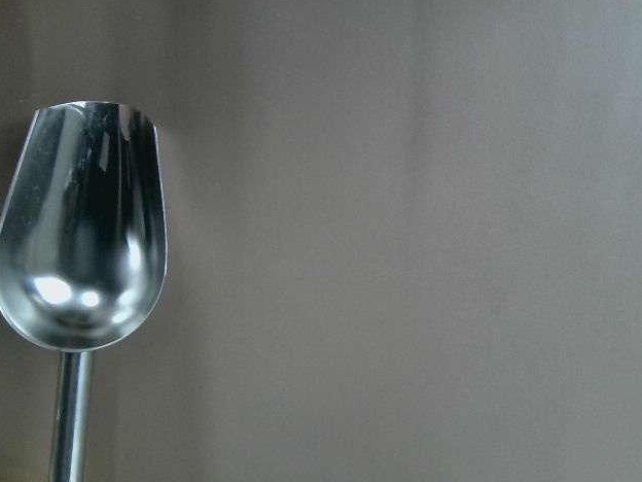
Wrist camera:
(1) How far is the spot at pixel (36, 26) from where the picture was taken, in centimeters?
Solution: 28.2cm
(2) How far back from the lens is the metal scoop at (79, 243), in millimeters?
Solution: 277mm
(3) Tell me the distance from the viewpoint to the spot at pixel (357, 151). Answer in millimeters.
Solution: 308mm
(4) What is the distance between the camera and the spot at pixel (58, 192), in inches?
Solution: 10.7in
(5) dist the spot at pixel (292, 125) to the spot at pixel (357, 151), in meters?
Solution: 0.045m
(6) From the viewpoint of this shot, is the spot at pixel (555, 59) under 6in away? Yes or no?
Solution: no
